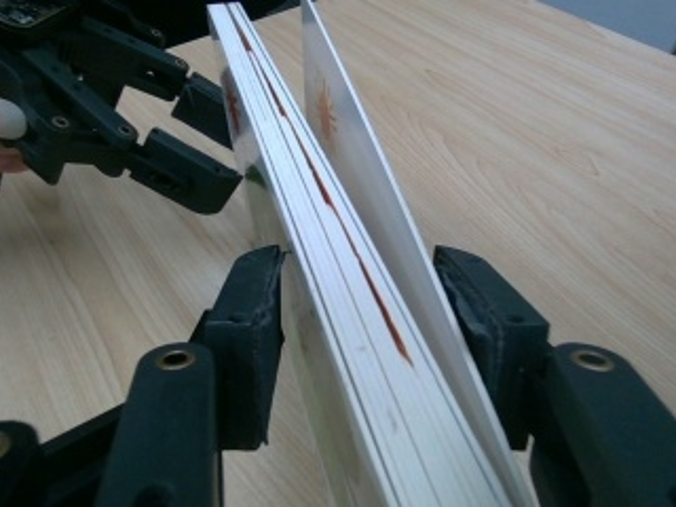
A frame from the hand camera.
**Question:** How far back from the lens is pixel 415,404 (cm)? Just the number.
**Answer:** 6.6

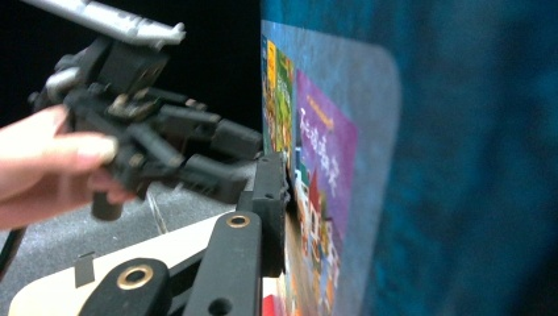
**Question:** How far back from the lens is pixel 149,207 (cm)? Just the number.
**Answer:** 148.5

